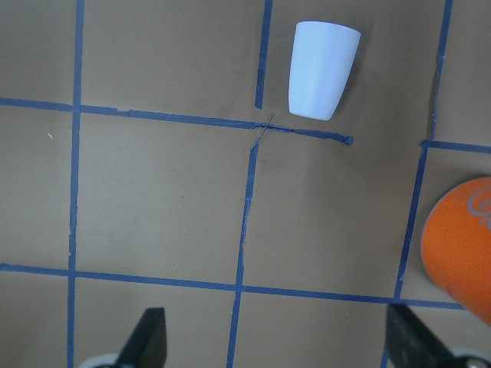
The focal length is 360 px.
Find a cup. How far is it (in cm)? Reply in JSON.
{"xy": [322, 69], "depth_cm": 41.5}
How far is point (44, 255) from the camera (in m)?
0.52
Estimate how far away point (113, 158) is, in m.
0.49
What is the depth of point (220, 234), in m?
0.51
